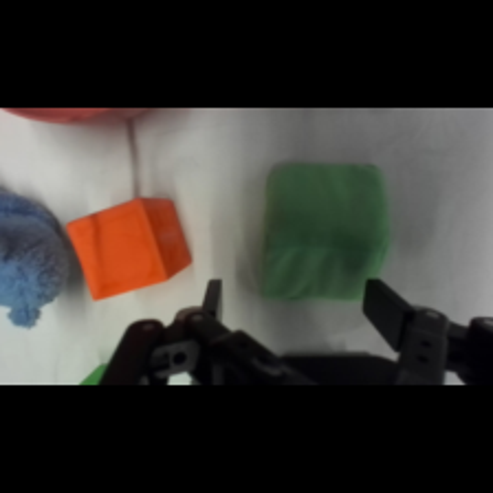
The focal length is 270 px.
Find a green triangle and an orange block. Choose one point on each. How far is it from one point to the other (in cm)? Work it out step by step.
Green triangle: pixel (322, 232), depth ≈ 15.6 cm
Orange block: pixel (128, 245), depth ≈ 17.1 cm
Offset across the image ≈ 12.0 cm
Depth offset = 17.1 - 15.6 = 1.5 cm
Distance = √(offset across the image² + depth offset²) = √(12.0² + 1.5²) = 12.1 cm
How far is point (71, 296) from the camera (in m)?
0.237
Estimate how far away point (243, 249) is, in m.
0.212
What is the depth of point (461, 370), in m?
0.105
